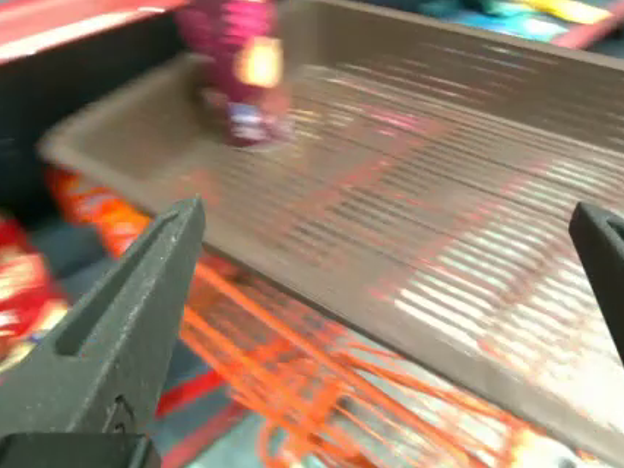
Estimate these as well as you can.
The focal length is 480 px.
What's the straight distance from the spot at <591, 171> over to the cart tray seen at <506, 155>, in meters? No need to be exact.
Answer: 0.08 m.
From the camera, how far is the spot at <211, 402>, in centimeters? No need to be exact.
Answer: 105 cm.
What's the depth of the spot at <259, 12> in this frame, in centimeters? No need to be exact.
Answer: 44 cm.
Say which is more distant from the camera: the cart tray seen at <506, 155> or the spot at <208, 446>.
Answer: The spot at <208, 446>.
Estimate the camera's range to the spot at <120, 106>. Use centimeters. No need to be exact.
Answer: 46 cm.
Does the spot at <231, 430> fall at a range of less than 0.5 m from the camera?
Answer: No.
